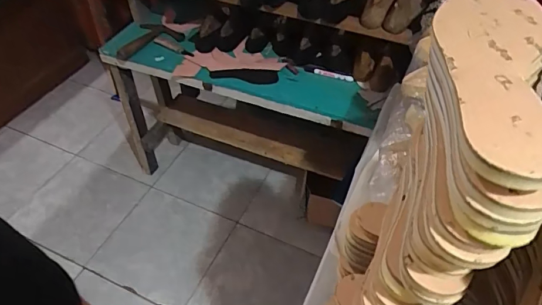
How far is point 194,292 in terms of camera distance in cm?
150.5

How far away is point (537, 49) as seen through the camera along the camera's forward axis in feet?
0.969

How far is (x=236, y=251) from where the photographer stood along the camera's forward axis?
158.7 cm

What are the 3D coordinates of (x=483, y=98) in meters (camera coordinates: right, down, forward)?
(0.127, -0.032, 0.251)

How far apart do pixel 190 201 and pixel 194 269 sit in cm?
31.6

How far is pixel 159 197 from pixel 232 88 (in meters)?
0.721

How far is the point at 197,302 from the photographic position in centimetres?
145.9

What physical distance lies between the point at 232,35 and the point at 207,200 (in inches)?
28.48

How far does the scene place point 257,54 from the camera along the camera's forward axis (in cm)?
139.2

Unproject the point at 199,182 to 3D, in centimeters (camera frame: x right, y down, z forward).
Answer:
(-31.6, 13.3, 183.8)

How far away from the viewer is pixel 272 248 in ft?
5.149

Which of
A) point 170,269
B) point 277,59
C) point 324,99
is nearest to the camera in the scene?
point 324,99

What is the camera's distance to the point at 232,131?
1.709 metres

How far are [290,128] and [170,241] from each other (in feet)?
2.133

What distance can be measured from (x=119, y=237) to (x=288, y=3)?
43.49 inches

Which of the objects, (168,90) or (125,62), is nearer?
(125,62)

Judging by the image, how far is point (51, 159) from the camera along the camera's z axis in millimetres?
1987

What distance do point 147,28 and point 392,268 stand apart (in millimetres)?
1366

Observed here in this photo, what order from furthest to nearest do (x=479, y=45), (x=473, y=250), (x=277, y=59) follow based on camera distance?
(x=277, y=59) > (x=479, y=45) > (x=473, y=250)

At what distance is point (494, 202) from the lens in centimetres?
21.7

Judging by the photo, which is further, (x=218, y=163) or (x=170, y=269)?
(x=218, y=163)

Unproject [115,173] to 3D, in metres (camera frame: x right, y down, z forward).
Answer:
(-0.689, 0.095, 1.850)

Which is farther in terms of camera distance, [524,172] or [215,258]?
[215,258]
